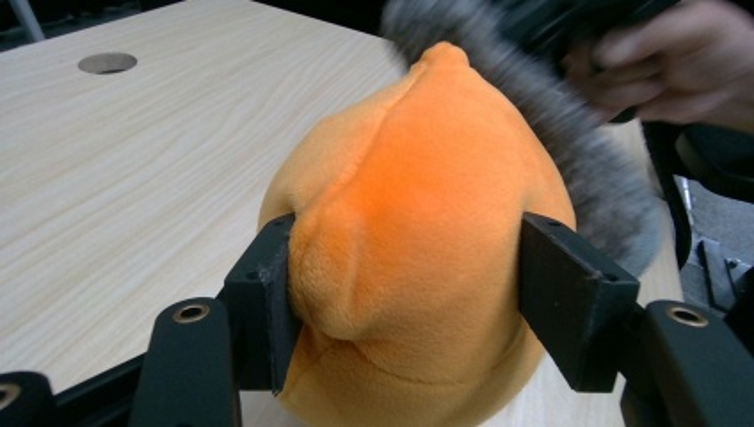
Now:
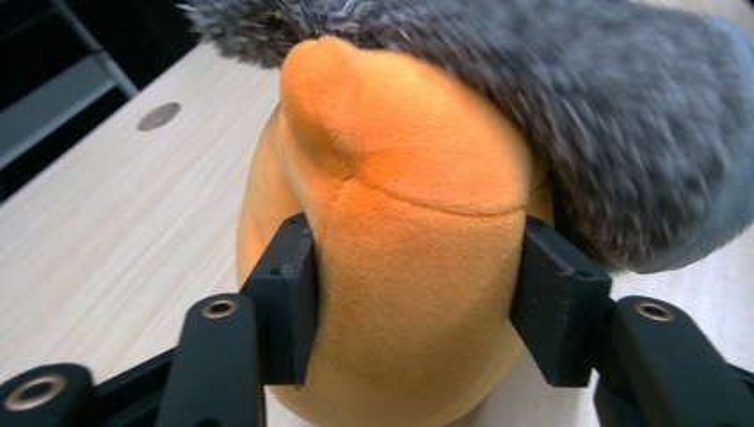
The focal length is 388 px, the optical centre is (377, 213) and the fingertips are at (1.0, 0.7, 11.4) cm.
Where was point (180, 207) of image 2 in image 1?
[128, 167]
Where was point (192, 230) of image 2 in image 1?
[142, 195]
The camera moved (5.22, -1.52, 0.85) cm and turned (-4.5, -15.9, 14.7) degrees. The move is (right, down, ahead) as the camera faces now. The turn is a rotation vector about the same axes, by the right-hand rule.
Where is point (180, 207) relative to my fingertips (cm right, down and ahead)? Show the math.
Match in image 1: (128, 167)
Lens distortion: small
With the camera's turn undone = (128, 167) rotated by (4.5, 15.9, -14.7) degrees = (252, 188)
Parallax in x = 252 − 180 = 72 px
Pixels from centre = 252 − 377 = -125 px
Depth = (focal length × move right − pixels from centre × move ahead) ÷ parallax = (388 × 5.22 − (-125) × 0.85) ÷ 72 = (2025.36 − (-106.25)) ÷ 72 = 2131.61 ÷ 72 = 29.6 cm
Right of the camera = (x − centre x) × depth ÷ focal length = (180 − 377) × 29.6 ÷ 388 = -15.0 cm
Down from the camera = (y − centre y) × depth ÷ focal length = (207 − 213) × 29.6 ÷ 388 = -0.5 cm
Offset = (right, down, depth) − fingertips = (-15.0, -0.5, 29.6) − (1.0, 0.7, 11.4) = (-16.0, -1.2, 18.2) cm
Between the fingers? no
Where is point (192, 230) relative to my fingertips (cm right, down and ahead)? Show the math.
Match in image 1: (142, 195)
Lens distortion: small
With the camera's turn undone = (142, 195) rotated by (4.5, 15.9, -14.7) degrees = (269, 209)
Parallax in x = 269 − 192 = 77 px
Pixels from centre = 269 − 377 = -108 px
Depth = (focal length × move right − pixels from centre × move ahead) ÷ parallax = (388 × 5.22 − (-108) × 0.85) ÷ 77 = (2025.36 − (-91.8)) ÷ 77 = 2117.16 ÷ 77 = 27.5 cm
Right of the camera = (x − centre x) × depth ÷ focal length = (192 − 377) × 27.5 ÷ 388 = -13.1 cm
Down from the camera = (y − centre y) × depth ÷ focal length = (230 − 213) × 27.5 ÷ 388 = 1.2 cm
Offset = (right, down, depth) − fingertips = (-13.1, 1.2, 27.5) − (1.0, 0.7, 11.4) = (-14.1, 0.5, 16.1) cm
Between the fingers? no
